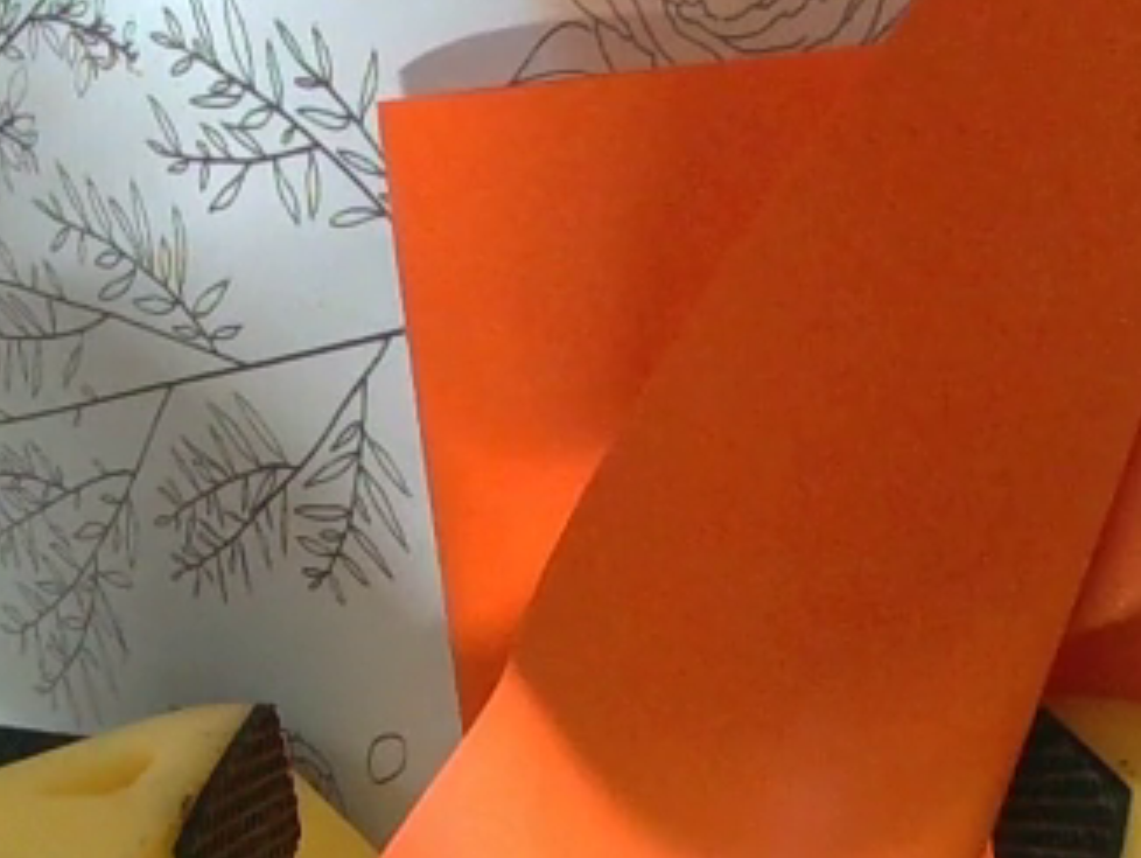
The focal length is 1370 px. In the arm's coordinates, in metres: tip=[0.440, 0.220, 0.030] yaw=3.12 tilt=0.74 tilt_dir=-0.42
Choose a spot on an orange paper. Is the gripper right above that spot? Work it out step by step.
Orange paper: at (694, 845)
Spot straight below the gripper: (657, 761)
Error right in the picture ≈ 0.005 m
Error up in the picture ≈ -0.003 m
Picture right, in the arm's axes = (cos(yaw), sin(yaw)) = (cos(3.12), sin(3.12)) = (-1.000, 0.022)
Picture up, in the arm's axes = (-sin(yaw), cos(yaw)) = (-0.022, -1.000)
Move = error right * picture right + error up * picture up = 0.005 * (-1.000, 0.022) + (-0.003) * (-0.022, -1.000) = (-0.005, 0.003) m
Goal = tip + move = (0.440, 0.220) + (-0.005, 0.003) = (0.435, 0.223) m
Length of the move = sqrt((-0.005)^2 + 0.003^2) = 0.006 m
Lined up (within 0.02 m)? 0.006 < 0.02, so yes
